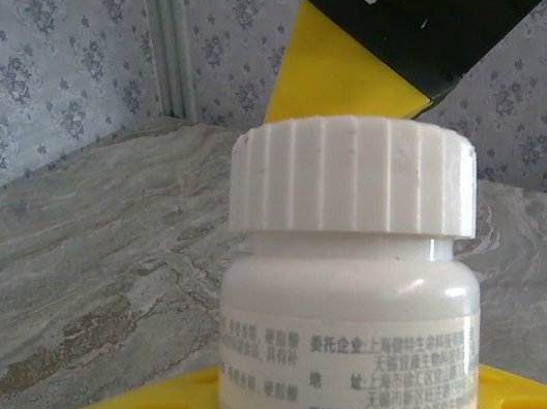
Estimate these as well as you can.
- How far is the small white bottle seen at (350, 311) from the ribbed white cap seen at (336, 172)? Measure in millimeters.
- About 17 mm
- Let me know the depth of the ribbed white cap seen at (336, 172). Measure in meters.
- About 0.05 m
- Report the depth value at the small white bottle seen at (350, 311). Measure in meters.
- About 0.05 m
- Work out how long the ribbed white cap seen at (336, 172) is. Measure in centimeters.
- About 4 cm
